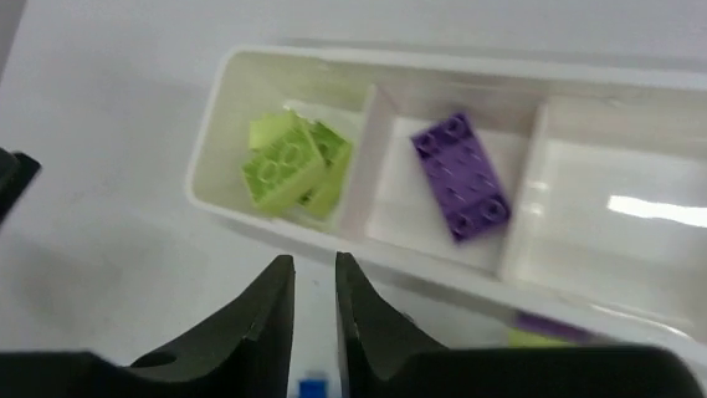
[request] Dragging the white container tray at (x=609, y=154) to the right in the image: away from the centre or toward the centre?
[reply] Away from the centre.
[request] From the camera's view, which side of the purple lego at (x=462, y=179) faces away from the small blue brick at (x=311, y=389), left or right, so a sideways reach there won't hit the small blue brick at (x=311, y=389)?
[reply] Right.
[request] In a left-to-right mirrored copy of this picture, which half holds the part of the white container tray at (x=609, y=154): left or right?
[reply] Left.
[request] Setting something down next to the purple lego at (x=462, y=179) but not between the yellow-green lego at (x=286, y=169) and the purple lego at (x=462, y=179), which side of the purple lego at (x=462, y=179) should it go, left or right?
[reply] Right.
